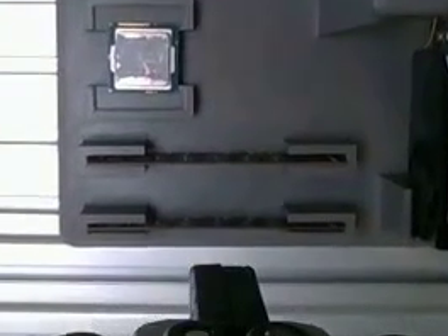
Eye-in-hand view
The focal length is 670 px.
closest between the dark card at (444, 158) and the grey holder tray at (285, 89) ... the dark card
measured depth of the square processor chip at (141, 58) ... 13.8 inches
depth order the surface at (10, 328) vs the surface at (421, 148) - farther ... the surface at (10, 328)
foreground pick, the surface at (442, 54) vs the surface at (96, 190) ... the surface at (442, 54)
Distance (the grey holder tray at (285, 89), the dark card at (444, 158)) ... 3.8 inches
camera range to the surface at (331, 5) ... 13.1 inches
